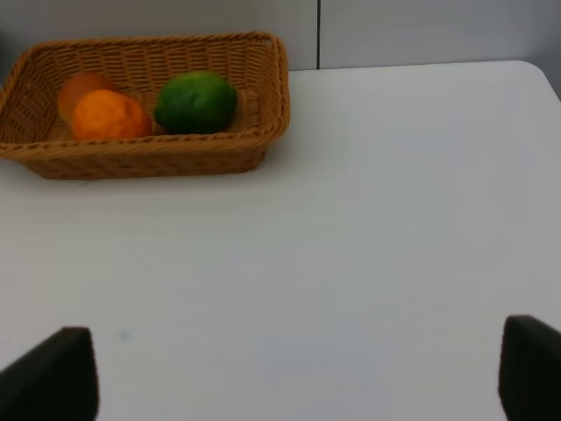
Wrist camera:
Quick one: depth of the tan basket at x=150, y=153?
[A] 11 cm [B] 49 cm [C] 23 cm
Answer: [B]
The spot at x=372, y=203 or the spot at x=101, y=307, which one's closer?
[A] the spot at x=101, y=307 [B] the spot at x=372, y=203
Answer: [A]
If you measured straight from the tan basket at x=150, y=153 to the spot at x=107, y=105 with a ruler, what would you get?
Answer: 7 cm
